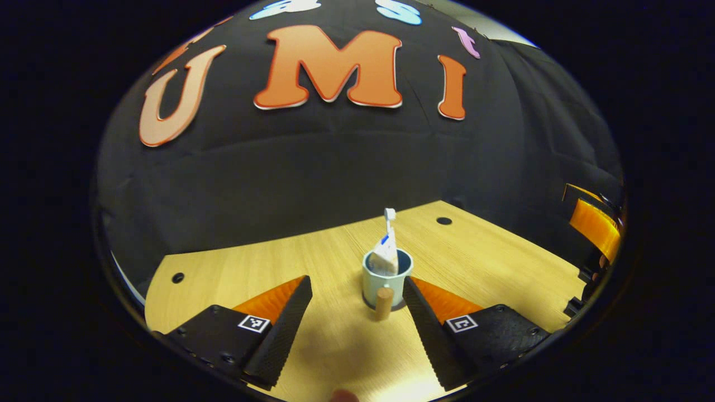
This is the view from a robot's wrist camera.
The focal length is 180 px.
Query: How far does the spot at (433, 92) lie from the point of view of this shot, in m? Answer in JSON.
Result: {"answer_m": 0.486}
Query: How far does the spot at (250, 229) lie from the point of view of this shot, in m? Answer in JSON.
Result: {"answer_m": 0.465}
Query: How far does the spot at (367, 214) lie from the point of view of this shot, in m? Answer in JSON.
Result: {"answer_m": 0.631}
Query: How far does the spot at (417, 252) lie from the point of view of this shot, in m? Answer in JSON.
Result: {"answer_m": 0.453}
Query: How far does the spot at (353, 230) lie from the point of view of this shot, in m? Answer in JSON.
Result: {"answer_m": 0.585}
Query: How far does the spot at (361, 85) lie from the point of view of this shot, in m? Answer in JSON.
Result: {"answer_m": 0.387}
